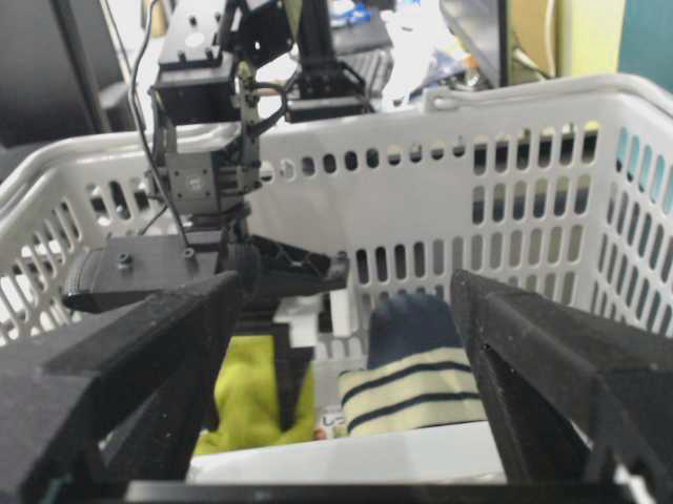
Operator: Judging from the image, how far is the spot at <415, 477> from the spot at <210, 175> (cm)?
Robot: Approximately 19.7 cm
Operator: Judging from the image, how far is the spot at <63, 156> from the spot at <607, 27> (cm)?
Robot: Approximately 166.3 cm
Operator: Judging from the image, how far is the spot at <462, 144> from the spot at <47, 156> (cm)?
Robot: Approximately 28.5 cm
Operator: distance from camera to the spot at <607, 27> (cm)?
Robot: Approximately 176.5 cm
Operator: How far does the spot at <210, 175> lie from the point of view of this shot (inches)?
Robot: Approximately 13.9 in
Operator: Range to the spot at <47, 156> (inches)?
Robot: Approximately 18.3 in
